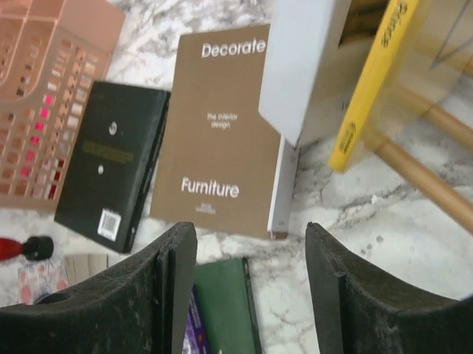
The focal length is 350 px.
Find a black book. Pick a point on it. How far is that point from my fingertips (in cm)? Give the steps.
Where the fingertips would meet: pixel (249, 229), depth ≈ 14.9 cm
Black book: pixel (110, 170), depth ≈ 47.0 cm
Ahead = object depth - fingertip depth = 47.0 - 14.9 = 32.1 cm
Right of the fingertips ≈ -19.8 cm
Down from the fingertips ≈ -3.8 cm
Total distance = √(ahead² + right² + down²) = √(32.1² + (-19.8)² + (-3.8)²) = 37.9 cm
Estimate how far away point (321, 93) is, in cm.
20.1
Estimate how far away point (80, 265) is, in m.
0.43
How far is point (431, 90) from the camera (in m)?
0.24
